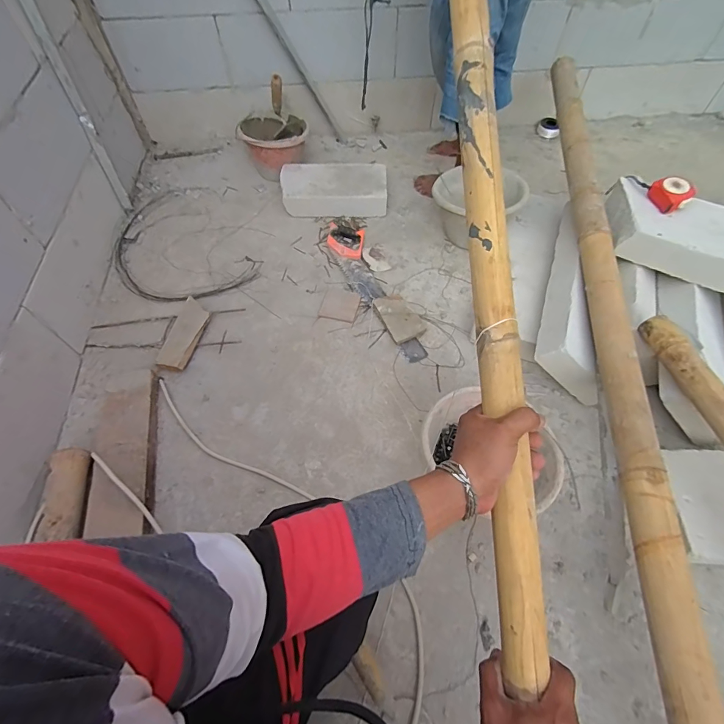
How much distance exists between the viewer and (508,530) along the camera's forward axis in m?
0.385

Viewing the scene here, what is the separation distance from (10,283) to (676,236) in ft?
4.577

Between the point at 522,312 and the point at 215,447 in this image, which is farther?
the point at 522,312

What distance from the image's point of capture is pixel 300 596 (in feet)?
1.081

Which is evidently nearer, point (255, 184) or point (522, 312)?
point (522, 312)

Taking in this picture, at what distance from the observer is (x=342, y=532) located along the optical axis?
1.165 ft

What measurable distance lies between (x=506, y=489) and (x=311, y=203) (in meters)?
1.103

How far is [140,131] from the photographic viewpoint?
4.476 feet

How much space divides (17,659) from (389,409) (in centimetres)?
77.9

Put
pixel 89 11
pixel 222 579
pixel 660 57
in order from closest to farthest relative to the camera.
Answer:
pixel 222 579 < pixel 89 11 < pixel 660 57

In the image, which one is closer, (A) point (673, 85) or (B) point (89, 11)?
(B) point (89, 11)

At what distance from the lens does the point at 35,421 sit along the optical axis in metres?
0.779

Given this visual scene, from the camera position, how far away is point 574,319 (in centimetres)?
81.0

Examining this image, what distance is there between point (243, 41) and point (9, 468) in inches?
52.81

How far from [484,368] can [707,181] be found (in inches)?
64.80

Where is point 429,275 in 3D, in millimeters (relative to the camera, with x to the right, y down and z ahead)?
(199, -254, 1119)

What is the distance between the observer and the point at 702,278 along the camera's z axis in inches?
33.74

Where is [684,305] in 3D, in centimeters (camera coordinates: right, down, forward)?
(71.6, -12.5, 84.1)

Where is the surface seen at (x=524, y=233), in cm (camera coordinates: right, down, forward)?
(46.9, -37.2, 109.5)

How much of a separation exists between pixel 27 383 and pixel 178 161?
3.392 feet

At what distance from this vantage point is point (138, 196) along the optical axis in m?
1.285

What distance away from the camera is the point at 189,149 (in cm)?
144.4

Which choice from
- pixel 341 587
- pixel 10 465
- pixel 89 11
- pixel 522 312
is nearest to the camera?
pixel 341 587
